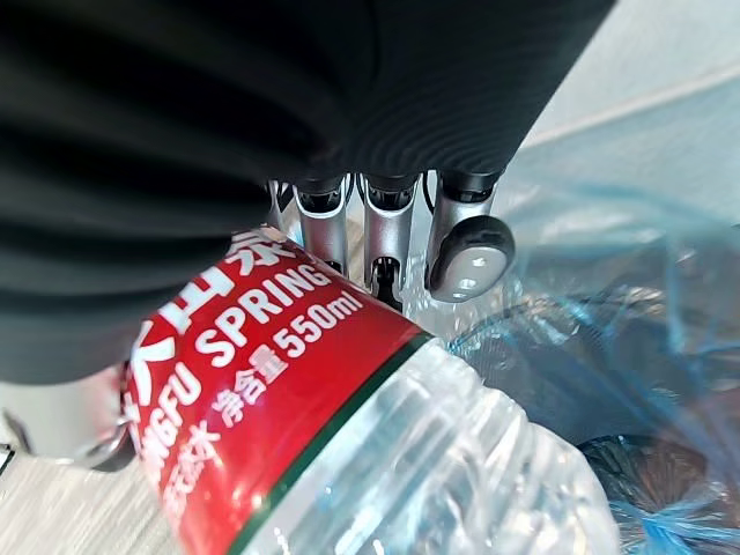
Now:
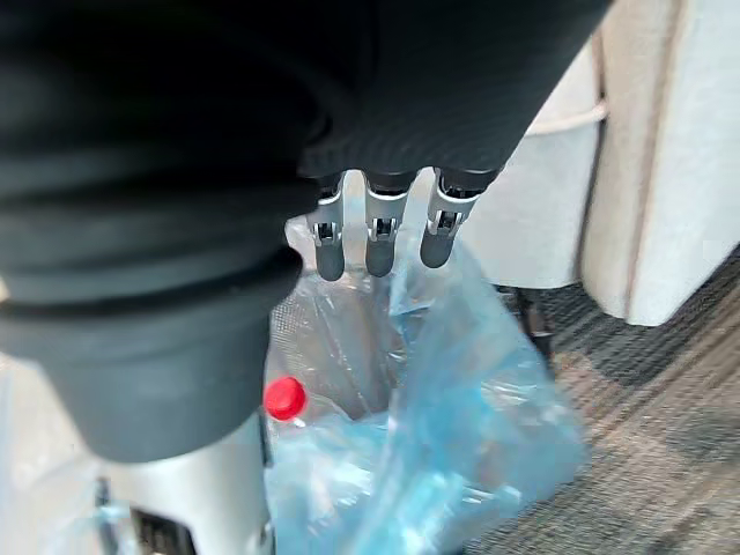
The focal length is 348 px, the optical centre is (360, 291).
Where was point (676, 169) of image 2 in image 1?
out of view
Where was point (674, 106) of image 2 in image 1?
out of view
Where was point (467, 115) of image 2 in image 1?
on the gripper
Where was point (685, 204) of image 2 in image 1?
out of view
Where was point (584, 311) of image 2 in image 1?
out of view
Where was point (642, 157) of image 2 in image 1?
out of view
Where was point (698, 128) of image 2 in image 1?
out of view
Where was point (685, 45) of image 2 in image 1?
out of view
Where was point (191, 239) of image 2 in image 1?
on the gripper
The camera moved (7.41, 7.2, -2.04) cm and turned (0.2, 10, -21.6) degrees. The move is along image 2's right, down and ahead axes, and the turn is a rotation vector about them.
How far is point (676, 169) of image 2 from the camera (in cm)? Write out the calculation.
Match in image 1: out of view, so can't triangulate
Depth by eye ≈ 21.8 cm
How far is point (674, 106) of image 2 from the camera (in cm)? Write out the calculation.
Match in image 1: out of view, so can't triangulate
Depth by eye ≈ 18.9 cm
